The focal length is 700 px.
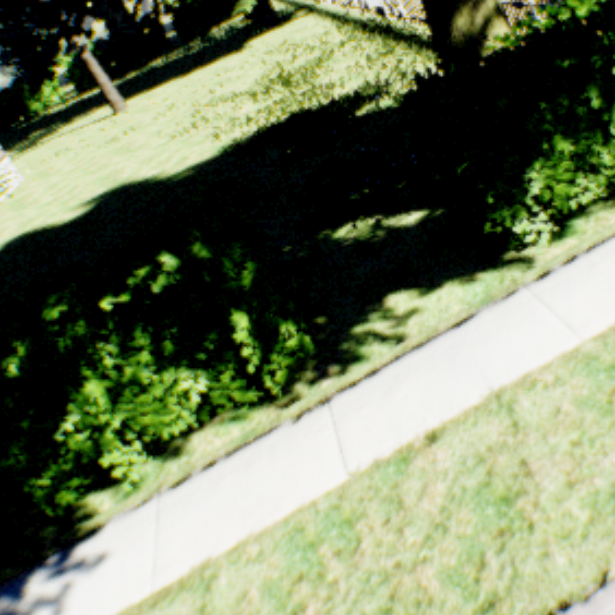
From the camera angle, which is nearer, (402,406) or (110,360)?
(402,406)

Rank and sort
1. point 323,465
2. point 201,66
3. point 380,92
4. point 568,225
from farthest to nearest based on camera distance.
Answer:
1. point 201,66
2. point 380,92
3. point 568,225
4. point 323,465

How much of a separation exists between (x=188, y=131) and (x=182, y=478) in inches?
678

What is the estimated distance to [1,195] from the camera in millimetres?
29967

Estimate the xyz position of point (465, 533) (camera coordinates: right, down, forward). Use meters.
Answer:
(1.10, 1.50, 4.88)

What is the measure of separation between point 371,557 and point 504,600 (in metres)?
1.09

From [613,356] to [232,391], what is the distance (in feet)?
13.0

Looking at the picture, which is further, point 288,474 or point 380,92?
point 380,92

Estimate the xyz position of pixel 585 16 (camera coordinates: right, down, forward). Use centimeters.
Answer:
(292, -306, 667)

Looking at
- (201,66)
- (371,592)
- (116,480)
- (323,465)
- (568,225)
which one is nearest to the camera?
(371,592)

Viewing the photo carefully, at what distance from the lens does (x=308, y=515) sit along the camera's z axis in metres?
5.83

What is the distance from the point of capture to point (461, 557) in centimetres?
476

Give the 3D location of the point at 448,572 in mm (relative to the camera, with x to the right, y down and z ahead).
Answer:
(947, 1689, 4726)

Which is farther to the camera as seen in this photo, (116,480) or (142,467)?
(116,480)

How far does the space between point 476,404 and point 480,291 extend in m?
1.80

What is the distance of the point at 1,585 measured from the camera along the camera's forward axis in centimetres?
730

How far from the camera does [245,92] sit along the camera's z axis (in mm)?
23983

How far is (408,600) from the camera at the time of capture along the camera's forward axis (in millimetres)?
4732

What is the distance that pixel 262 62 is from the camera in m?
28.2

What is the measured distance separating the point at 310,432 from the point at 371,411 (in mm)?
618

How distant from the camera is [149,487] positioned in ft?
24.0

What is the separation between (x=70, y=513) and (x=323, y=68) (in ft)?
55.1

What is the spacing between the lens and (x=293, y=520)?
589 cm
